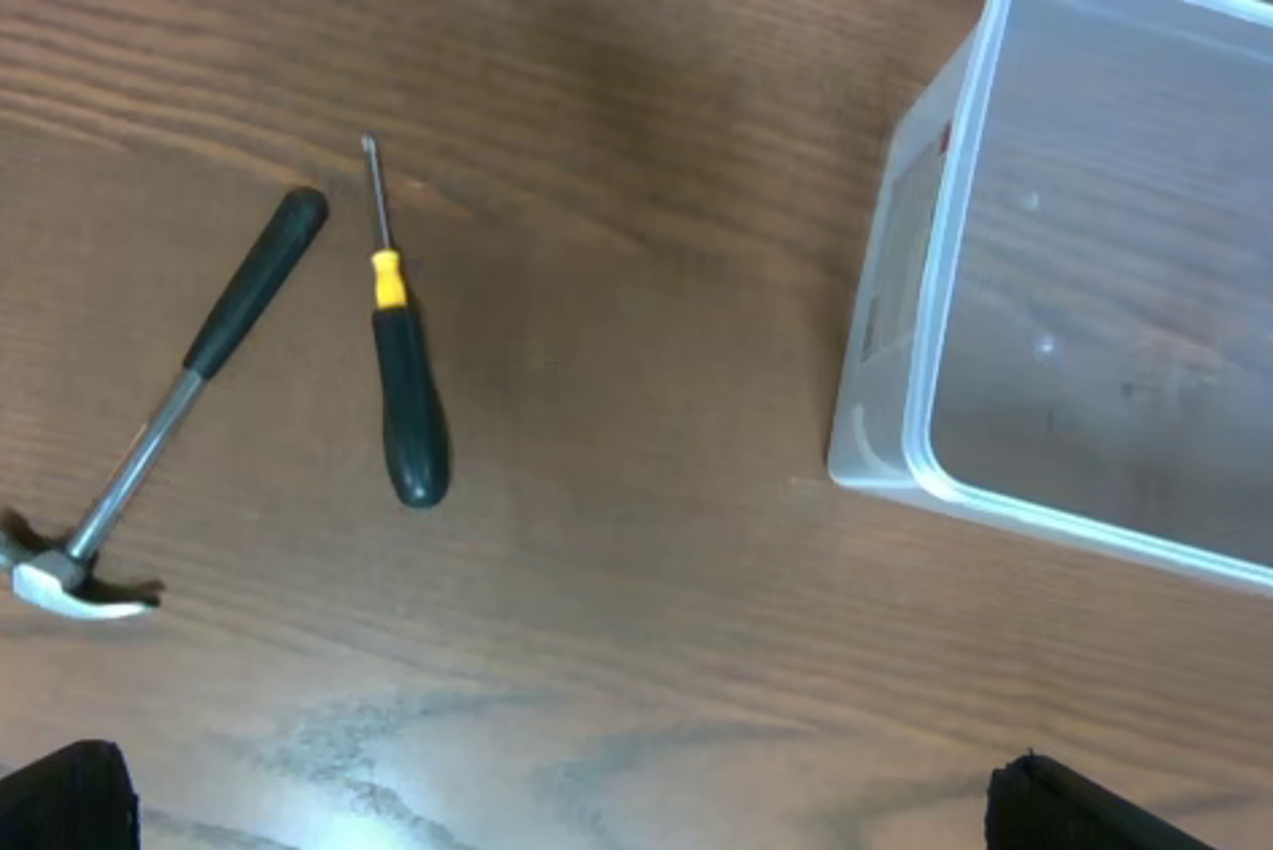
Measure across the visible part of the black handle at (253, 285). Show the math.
Actual span ≈ 8.4 cm
Endpoints: (197, 371), (317, 192)
Apparent span = √((317 - 197)² + (371 - 192)²) = 216 px
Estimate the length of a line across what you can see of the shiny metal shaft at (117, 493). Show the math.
Actual span ≈ 8.2 cm
Endpoints: (73, 560), (196, 376)
Apparent span = √((196 - 73)² + (560 - 376)²) = 221 px
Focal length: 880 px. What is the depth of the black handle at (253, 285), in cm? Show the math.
Distance = focal length × actual span / apparent span = 880 × 8.4 / 216 = 34.2 cm
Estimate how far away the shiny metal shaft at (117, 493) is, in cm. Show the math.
Distance = focal length × actual span / apparent span = 880 × 8.2 / 221 = 32.7 cm
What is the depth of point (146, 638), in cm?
32.8
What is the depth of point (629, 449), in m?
0.352
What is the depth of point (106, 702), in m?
0.325
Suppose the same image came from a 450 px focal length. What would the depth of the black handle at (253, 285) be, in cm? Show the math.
Distance = focal length × actual span / apparent span = 450 × 8.4 / 216 = 17.5 cm
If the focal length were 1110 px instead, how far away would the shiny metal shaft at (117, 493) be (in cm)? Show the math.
Distance = focal length × actual span / apparent span = 1110 × 8.2 / 221 = 41.2 cm
